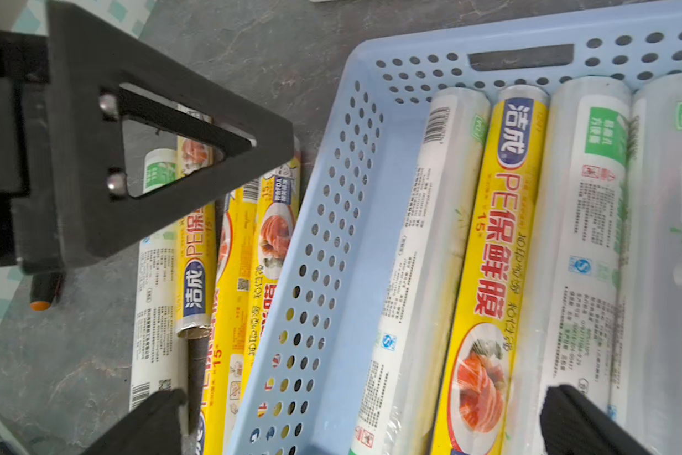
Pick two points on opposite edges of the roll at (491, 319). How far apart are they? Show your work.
Real size ≈ 3.8 cm
Opposite edges: (455, 314), (518, 324)
Apparent size = √((518 − 455)² + (324 − 314)²) = 64 px
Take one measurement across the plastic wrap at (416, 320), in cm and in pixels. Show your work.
Real size ≈ 4.6 cm
Opposite edges: (381, 314), (450, 327)
Apparent size = √((450 − 381)² + (327 − 314)²) = 70 px
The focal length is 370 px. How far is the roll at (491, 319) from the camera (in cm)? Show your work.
Depth = focal length × real size ÷ apparent size = 370 × 3.8 ÷ 64 = 22.0 cm
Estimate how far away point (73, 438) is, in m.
0.414
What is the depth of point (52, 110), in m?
0.096
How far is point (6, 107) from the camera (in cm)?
9.3
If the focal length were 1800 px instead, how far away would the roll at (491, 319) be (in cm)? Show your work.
Depth = focal length × real size ÷ apparent size = 1800 × 3.8 ÷ 64 = 106.9 cm
